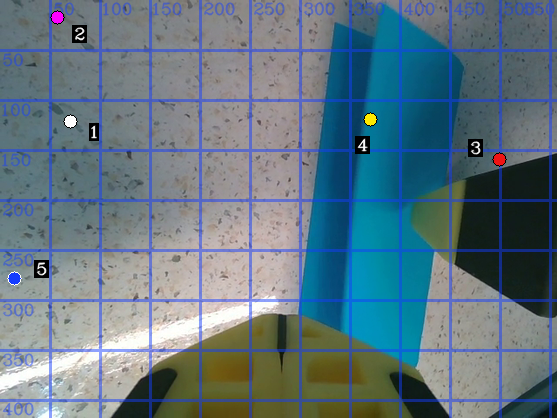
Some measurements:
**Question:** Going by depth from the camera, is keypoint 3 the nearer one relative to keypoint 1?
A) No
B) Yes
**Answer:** A

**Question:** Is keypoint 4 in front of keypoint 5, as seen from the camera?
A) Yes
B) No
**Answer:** B

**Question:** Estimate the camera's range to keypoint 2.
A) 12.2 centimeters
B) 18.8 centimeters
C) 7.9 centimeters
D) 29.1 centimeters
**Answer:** A

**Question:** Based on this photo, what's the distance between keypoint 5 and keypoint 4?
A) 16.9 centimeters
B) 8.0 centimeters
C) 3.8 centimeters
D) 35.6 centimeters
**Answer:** A

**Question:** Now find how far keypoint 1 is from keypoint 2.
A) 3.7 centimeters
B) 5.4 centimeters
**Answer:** A

